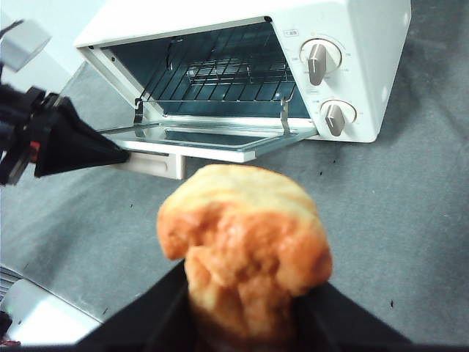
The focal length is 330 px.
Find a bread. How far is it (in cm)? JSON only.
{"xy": [245, 242], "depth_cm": 7.7}
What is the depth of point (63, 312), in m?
0.465
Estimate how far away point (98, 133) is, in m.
0.381
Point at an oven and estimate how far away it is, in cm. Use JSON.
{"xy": [344, 44], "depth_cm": 26.7}
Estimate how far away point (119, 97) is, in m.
0.728
